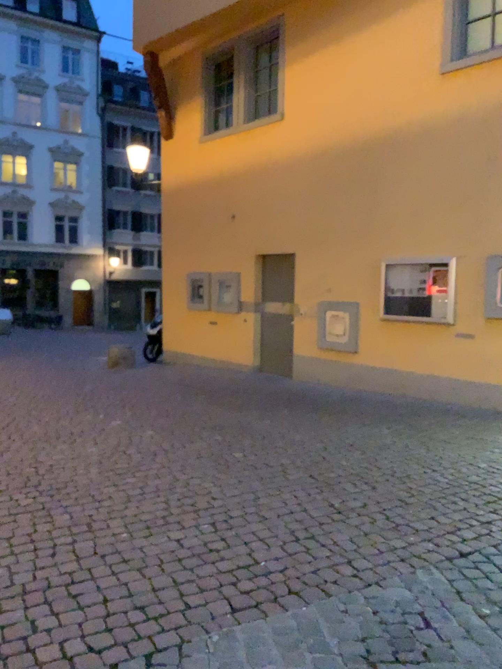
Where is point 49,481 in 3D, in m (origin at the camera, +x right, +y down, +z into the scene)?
(-1.41, 1.08, 3.93)

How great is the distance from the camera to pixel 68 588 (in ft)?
8.39

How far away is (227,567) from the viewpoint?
9.13ft

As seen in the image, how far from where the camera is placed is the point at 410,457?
4648mm

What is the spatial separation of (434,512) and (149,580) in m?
1.86

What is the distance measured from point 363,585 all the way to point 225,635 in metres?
0.75

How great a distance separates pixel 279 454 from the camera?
4.71m

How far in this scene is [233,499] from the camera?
3.70 metres

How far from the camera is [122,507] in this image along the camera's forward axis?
3506mm

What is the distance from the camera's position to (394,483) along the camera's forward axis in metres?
4.03

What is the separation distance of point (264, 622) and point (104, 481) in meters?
1.96

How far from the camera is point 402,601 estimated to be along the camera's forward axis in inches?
98.6

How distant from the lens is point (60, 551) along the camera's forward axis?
291 cm

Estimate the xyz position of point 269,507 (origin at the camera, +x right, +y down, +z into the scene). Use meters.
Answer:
(0.12, 1.15, 3.58)

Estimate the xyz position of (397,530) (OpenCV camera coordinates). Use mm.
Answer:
(855, 1180, 3242)
